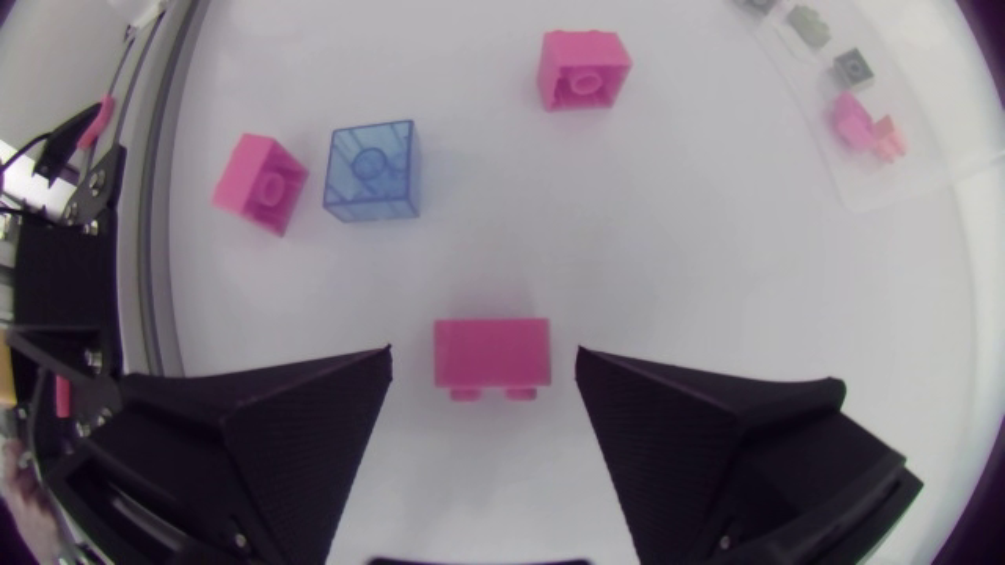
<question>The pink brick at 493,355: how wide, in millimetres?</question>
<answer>18 mm</answer>
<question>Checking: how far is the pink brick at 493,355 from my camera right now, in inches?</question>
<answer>3.7 in</answer>
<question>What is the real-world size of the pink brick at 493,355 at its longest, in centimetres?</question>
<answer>3.1 cm</answer>
